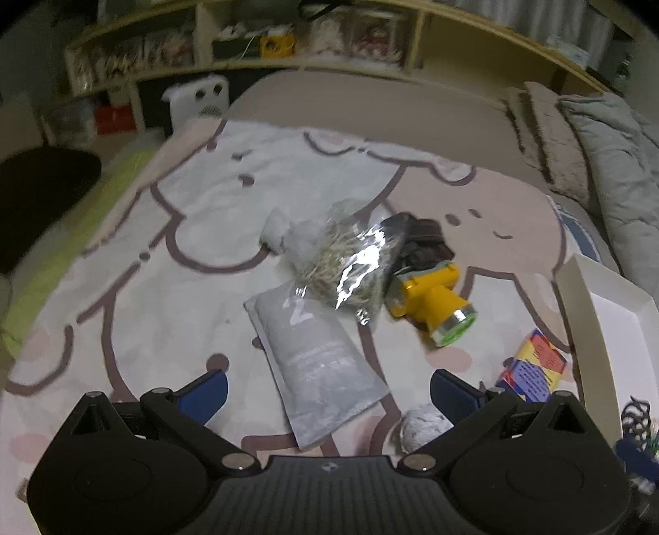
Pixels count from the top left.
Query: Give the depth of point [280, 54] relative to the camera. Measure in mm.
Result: 768 millimetres
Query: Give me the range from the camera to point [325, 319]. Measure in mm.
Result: 256 millimetres
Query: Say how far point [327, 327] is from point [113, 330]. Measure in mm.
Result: 196 millimetres
